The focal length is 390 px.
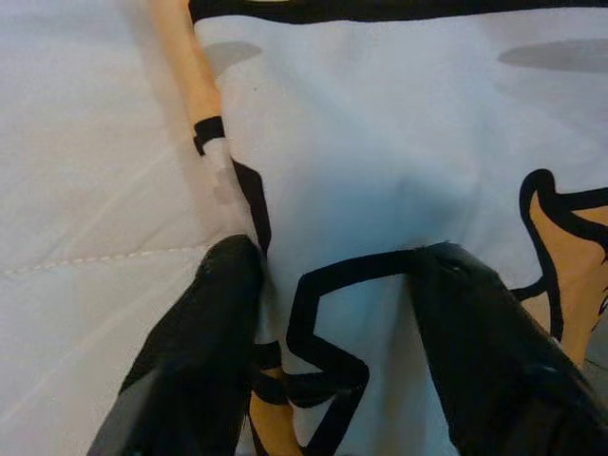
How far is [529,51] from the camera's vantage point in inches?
4.04

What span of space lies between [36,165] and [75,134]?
0.013 m

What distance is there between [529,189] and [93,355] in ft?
0.411

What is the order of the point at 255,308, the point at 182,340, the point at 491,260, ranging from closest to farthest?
the point at 182,340, the point at 255,308, the point at 491,260

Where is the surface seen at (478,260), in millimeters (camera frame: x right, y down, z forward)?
(38, 7, 85)

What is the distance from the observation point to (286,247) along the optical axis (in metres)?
0.088

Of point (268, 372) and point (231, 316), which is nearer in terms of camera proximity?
point (231, 316)

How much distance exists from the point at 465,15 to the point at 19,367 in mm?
142

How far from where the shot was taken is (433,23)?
0.308ft

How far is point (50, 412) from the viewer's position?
9.6cm

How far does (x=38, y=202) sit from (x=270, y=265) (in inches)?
2.50

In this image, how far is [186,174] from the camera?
4.01 inches

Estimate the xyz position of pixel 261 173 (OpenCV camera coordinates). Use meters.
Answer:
(-0.010, -0.012, 0.085)

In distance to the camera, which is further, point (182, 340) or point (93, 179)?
point (93, 179)

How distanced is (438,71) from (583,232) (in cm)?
6.6

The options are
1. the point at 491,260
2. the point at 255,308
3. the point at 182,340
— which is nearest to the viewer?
the point at 182,340

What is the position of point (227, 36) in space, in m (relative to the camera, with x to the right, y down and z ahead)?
(-0.017, -0.042, 0.085)

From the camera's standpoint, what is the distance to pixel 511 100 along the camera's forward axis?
103 mm

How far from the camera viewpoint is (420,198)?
90 millimetres

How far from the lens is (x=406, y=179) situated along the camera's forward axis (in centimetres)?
8.8

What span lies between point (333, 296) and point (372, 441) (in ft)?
0.134

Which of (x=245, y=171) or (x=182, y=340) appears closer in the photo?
(x=182, y=340)

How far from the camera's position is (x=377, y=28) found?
9.0 centimetres
